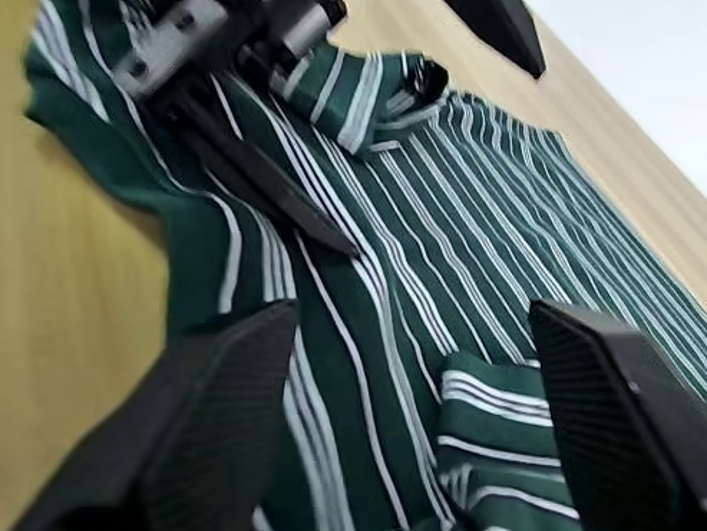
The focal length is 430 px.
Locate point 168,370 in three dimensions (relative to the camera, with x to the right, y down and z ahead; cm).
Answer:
(-2.8, 1.6, 6.8)

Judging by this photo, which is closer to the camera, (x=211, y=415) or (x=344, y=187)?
(x=211, y=415)

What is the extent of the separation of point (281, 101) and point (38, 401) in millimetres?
178

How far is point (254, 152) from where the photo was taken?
190 mm

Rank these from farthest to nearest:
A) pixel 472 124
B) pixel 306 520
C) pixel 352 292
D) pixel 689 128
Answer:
1. pixel 689 128
2. pixel 472 124
3. pixel 352 292
4. pixel 306 520

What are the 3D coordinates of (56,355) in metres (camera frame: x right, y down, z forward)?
(-0.088, 0.027, 0.132)

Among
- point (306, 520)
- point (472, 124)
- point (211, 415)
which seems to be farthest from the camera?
point (472, 124)

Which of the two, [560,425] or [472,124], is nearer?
[560,425]

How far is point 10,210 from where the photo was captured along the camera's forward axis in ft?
0.49

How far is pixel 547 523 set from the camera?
0.467ft

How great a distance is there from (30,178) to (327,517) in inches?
6.06

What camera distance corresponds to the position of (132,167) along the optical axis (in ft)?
0.57

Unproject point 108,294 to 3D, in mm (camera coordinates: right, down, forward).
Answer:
(-81, 10, 148)

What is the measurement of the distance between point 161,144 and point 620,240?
0.37 m

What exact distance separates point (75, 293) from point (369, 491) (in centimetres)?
11.6

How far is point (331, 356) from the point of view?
16.3 cm

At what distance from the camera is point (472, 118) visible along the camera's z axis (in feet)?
1.17

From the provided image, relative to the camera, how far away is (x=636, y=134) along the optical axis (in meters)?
0.60

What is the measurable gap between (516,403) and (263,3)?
18.8 centimetres

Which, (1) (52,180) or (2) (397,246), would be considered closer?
(1) (52,180)

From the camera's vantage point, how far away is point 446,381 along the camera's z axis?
17.9 cm

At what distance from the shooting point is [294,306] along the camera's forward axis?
0.343 ft
